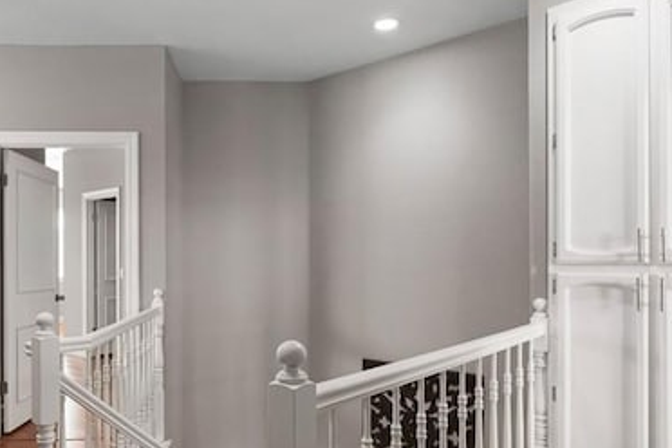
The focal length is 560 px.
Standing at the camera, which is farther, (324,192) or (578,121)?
(324,192)

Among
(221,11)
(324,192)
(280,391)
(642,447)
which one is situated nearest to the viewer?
(280,391)

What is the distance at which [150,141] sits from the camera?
12.3ft

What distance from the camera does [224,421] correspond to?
4.44m

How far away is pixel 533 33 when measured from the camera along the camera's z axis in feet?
9.35

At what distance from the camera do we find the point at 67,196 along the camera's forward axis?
23.4 ft

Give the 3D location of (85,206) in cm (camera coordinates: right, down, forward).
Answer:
(-325, -22, 690)

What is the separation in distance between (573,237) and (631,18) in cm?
93

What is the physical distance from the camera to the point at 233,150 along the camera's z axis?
471 cm

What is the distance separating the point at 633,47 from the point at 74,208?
656cm

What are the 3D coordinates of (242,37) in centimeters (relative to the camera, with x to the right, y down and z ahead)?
(-64, -124, 377)

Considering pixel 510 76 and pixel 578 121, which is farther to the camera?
pixel 510 76

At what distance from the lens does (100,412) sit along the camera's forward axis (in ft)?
6.47

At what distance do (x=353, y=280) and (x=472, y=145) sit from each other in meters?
1.39

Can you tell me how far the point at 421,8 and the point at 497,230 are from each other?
1.45 meters

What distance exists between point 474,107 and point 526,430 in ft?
6.87

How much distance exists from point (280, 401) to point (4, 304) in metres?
3.32

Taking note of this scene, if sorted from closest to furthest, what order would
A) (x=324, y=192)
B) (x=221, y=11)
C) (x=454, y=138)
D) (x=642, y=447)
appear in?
1. (x=642, y=447)
2. (x=221, y=11)
3. (x=454, y=138)
4. (x=324, y=192)

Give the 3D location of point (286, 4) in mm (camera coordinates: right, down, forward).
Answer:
(-305, -1268, 3322)

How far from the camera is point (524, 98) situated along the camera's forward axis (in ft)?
12.0

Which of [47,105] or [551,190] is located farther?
[47,105]

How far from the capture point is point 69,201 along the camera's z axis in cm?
714

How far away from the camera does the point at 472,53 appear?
3918 mm
